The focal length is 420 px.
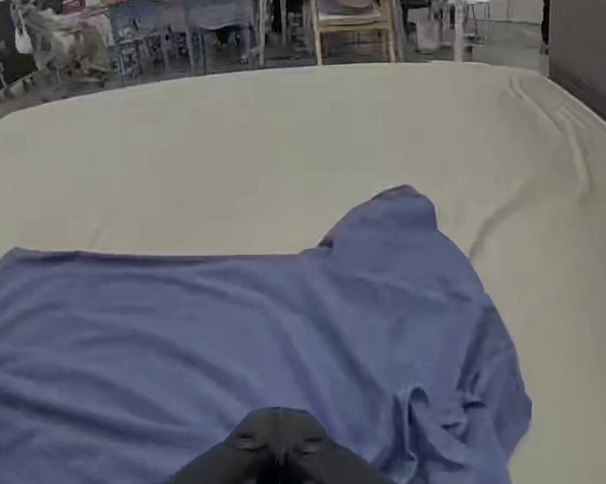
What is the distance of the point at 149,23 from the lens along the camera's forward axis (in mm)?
3214

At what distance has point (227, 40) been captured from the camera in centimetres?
440.3

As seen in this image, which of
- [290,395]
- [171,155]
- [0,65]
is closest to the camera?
[290,395]

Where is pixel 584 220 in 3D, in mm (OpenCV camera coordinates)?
(402, -31, 516)

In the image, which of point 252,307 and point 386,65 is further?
point 386,65

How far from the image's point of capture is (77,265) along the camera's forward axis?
529 millimetres

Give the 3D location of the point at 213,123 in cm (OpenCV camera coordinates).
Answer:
(-20.2, -27.0, 91.9)

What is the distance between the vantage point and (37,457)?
288mm

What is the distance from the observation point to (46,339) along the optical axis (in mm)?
416

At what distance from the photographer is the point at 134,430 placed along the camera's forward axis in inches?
12.43

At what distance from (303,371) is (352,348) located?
5.0 cm

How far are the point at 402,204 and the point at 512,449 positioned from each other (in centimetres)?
32.6

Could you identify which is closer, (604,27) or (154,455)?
(154,455)

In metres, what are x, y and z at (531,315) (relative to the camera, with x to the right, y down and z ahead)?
(0.241, 0.077, 0.399)

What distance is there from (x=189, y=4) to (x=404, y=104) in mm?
2631

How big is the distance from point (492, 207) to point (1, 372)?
0.658 meters

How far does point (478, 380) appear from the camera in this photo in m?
0.346

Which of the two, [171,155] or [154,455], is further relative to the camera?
[171,155]

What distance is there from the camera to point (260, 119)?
0.907 m

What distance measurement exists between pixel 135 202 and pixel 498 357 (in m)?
0.581

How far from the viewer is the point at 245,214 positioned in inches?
23.59

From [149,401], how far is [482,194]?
517 mm

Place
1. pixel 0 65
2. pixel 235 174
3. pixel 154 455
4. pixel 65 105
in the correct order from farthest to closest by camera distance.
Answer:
pixel 0 65, pixel 65 105, pixel 235 174, pixel 154 455
